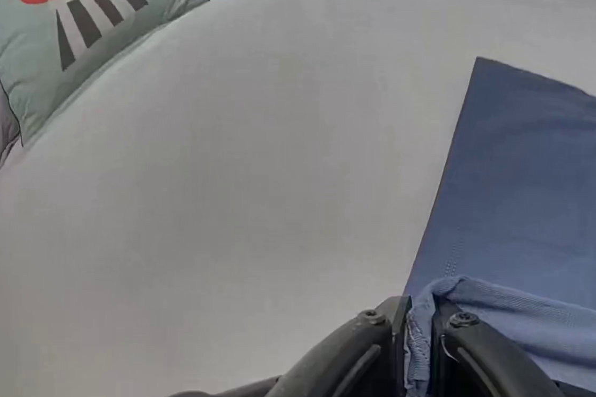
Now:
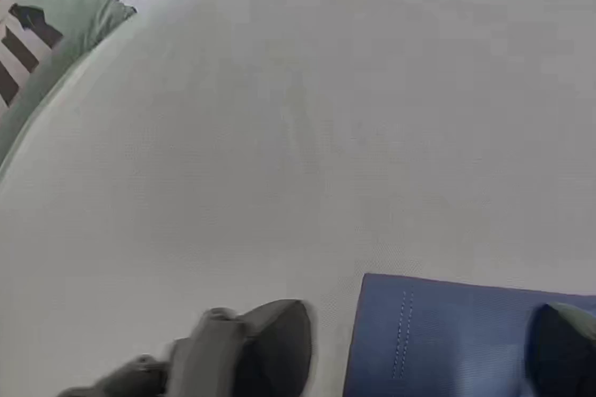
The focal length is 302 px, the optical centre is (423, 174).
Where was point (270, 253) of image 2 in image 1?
[361, 133]
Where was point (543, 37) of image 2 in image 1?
[543, 45]
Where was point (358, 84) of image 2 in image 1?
[416, 59]
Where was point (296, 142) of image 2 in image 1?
[376, 83]
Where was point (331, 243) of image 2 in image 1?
[402, 130]
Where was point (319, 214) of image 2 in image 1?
[394, 117]
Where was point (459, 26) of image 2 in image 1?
[483, 34]
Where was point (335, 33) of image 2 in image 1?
[397, 30]
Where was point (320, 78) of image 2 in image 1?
[389, 53]
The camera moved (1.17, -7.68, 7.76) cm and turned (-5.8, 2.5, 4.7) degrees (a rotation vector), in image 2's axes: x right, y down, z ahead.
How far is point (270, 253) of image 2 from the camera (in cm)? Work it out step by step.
In image 1: (361, 133)
Lens distortion: too large to triangulate
Depth by eye: about 11.4 cm
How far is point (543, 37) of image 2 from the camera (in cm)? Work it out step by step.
In image 1: (543, 45)
Lens distortion: too large to triangulate
Depth by eye: about 22.5 cm
